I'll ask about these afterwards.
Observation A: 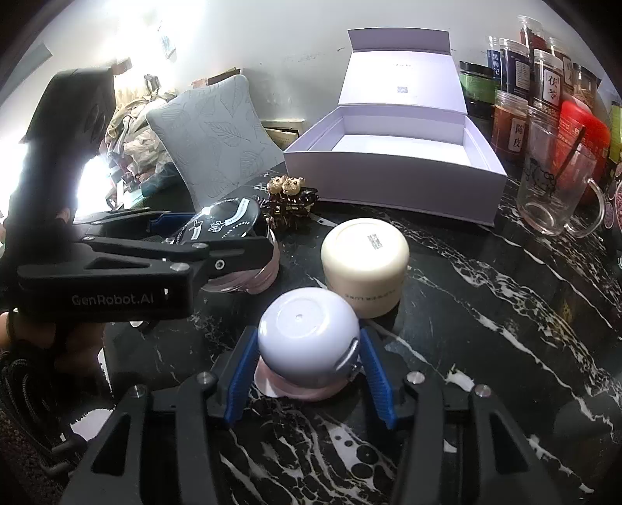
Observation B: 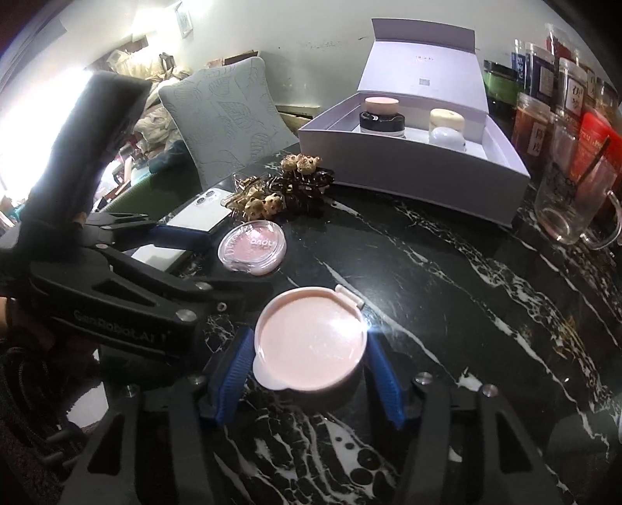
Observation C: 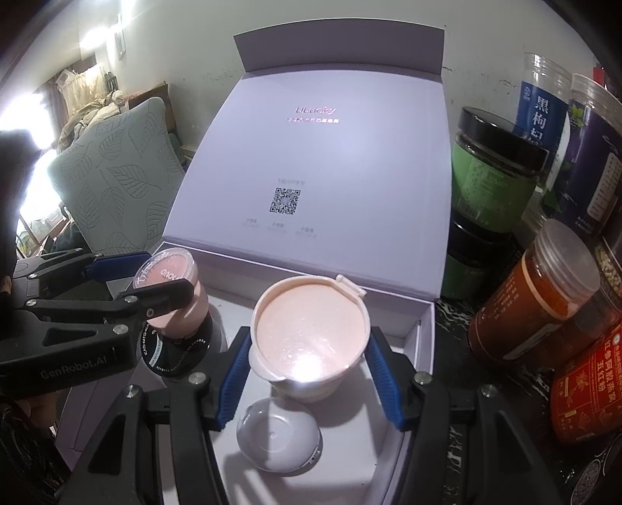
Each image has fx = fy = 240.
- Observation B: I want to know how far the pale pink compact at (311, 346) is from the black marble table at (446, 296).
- 0.098 meters
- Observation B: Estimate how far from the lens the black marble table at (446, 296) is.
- 0.142 meters
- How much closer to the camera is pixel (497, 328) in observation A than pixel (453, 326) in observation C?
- 0.054 meters
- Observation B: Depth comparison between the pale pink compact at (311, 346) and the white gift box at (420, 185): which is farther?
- the white gift box
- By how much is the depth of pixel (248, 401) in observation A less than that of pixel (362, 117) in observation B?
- 0.148 meters
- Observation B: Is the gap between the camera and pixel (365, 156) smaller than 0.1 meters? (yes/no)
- no
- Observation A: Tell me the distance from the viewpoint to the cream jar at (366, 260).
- 0.128 meters
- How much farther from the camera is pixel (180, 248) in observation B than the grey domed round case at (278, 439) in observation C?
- 0.075 meters
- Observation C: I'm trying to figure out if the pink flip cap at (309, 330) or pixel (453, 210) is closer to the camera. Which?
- the pink flip cap at (309, 330)
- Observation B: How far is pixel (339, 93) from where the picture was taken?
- 0.667 meters
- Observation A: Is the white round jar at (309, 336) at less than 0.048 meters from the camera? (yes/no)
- no
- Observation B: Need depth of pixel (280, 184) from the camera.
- 0.211 meters
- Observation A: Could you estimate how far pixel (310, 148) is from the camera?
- 0.278 meters
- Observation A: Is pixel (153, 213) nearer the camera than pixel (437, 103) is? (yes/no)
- yes
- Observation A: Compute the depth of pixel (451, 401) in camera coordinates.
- 0.065 meters
